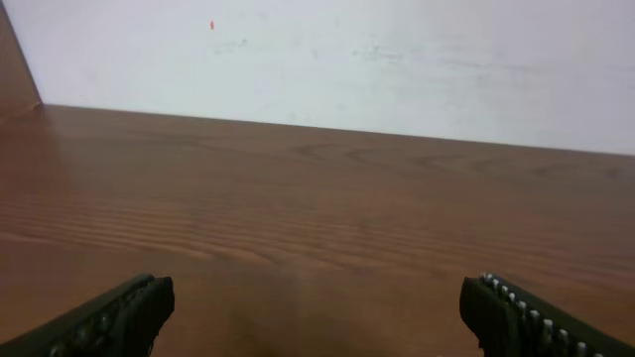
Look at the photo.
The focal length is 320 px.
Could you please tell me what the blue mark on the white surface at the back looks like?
The small mark near the top left of the white surface is red, not blue.
What's the depth of the surface at (x=316, y=267) in this frame?
32.0 cm.
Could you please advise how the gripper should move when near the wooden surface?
Slowly, without scraping the wood.
How far away from the viewer does the surface at (x=486, y=58) sit?
52.6 cm.
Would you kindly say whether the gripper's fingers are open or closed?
The gripper's fingers are open, with a wide gap between them.
What depth does the camera see the surface at (x=573, y=338) at?
6.1 cm.
